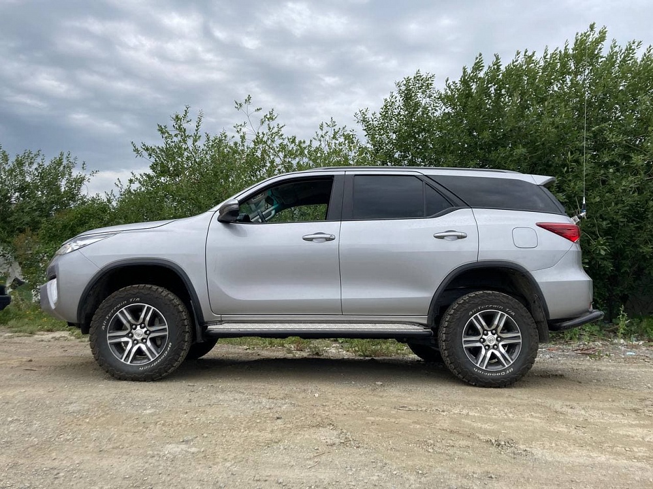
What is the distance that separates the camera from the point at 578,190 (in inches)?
322

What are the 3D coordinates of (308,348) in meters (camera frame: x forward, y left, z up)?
(7.47, 0.24, -1.40)

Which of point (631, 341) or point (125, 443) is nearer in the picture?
point (125, 443)

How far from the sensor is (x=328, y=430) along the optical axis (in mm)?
3369

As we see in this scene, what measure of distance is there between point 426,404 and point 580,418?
41.2 inches

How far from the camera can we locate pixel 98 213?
478 inches

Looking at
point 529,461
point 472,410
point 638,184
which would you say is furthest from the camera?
point 638,184

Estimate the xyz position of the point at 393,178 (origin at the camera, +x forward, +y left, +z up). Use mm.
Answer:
(5133, -617, 605)

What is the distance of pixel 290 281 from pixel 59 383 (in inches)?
82.9

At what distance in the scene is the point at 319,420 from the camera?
3602mm

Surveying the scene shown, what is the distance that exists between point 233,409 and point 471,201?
2.73 metres

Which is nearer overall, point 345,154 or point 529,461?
point 529,461

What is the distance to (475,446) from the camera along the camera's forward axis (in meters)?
3.16

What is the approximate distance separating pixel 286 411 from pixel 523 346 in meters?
2.15

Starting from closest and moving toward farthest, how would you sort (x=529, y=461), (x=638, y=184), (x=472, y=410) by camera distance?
(x=529, y=461), (x=472, y=410), (x=638, y=184)

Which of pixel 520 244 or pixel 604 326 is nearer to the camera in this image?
pixel 520 244

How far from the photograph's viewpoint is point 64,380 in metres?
4.83

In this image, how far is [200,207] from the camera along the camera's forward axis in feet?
29.9

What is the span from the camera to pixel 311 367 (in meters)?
5.79

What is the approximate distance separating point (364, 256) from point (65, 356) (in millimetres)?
3889

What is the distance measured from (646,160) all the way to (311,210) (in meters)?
5.67

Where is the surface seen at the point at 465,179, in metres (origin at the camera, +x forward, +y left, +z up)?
(5.10, -1.28, 0.60)

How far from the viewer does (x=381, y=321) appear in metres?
4.79
